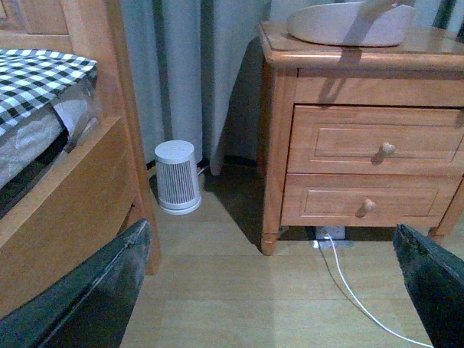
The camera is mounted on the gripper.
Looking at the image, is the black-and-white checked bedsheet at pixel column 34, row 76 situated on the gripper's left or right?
Left, judging by the image.
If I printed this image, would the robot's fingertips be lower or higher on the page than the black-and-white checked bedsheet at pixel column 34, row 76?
In the image, the robot's fingertips appear lower than the black-and-white checked bedsheet at pixel column 34, row 76.
